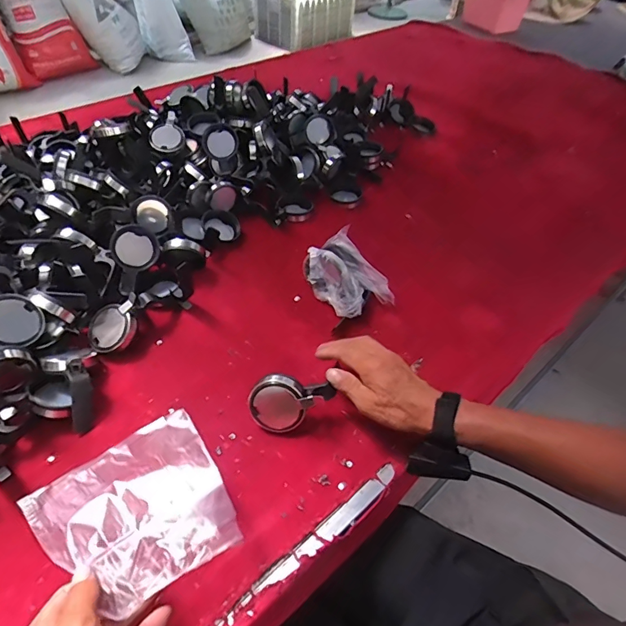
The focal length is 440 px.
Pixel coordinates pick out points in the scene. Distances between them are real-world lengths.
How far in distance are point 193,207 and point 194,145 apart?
0.711 ft

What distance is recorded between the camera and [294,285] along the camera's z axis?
757 millimetres

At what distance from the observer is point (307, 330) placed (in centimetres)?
68.4

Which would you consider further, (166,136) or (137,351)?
(166,136)

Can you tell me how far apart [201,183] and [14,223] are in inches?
12.75

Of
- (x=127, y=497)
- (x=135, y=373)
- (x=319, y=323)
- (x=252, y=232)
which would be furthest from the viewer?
(x=252, y=232)

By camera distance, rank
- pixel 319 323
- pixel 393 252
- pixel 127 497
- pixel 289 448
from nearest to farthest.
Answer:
pixel 127 497, pixel 289 448, pixel 319 323, pixel 393 252

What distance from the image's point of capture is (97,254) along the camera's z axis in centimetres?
68.6

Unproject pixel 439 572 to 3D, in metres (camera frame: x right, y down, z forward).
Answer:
(0.153, 0.314, 0.534)

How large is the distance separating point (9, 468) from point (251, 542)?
0.995 feet

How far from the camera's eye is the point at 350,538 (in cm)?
47.6

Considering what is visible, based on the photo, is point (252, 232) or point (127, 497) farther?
point (252, 232)

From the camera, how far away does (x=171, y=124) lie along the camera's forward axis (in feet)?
3.123

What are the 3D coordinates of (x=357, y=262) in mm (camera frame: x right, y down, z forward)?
(72, -81, 705)

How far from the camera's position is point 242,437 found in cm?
55.5

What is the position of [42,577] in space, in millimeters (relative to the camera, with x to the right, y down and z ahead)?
(-272, 266, 443)

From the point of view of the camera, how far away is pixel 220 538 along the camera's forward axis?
40.0cm

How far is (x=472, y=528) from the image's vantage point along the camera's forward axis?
1.216m

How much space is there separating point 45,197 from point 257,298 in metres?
0.360

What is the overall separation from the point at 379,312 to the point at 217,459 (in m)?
0.335

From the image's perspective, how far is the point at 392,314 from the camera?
27.90 inches

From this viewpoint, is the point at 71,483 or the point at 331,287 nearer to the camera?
the point at 71,483

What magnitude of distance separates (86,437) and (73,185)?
0.448 metres
